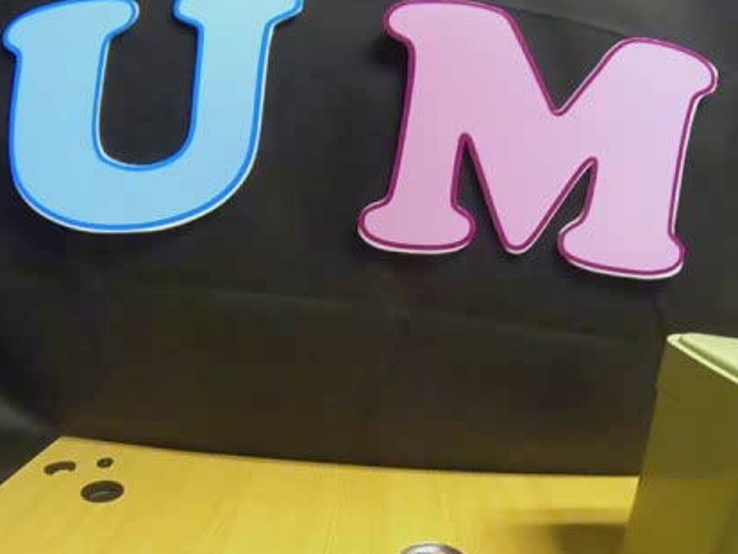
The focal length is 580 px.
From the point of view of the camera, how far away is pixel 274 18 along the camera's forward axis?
55.7 centimetres

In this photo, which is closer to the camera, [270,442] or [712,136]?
[712,136]

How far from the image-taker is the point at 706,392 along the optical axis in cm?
31.7

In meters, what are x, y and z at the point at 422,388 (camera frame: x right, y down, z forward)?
(0.063, 0.149, 0.660)

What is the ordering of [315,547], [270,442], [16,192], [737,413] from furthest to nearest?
[270,442]
[16,192]
[315,547]
[737,413]

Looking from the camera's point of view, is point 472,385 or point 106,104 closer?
point 106,104

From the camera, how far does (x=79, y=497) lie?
569mm

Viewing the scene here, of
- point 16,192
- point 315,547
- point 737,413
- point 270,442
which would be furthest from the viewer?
point 270,442

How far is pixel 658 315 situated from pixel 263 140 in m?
0.488

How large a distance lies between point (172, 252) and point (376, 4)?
0.378 metres

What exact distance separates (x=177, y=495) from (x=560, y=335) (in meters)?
0.495

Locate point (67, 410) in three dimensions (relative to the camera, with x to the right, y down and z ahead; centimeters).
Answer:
(-41.2, 18.1, 67.8)

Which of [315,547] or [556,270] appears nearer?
[315,547]

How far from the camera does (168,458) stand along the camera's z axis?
0.697m

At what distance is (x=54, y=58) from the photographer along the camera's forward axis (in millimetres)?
552

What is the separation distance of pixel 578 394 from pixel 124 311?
0.553 meters

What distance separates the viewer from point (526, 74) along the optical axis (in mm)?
561

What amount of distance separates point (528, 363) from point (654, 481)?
0.856 ft

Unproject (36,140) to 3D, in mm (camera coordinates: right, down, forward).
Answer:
(-378, -200, 568)

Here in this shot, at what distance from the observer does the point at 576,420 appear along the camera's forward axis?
2.113ft

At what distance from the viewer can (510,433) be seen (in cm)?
66.3

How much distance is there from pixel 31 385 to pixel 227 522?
1.163 ft

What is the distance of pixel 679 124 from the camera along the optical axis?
552 millimetres
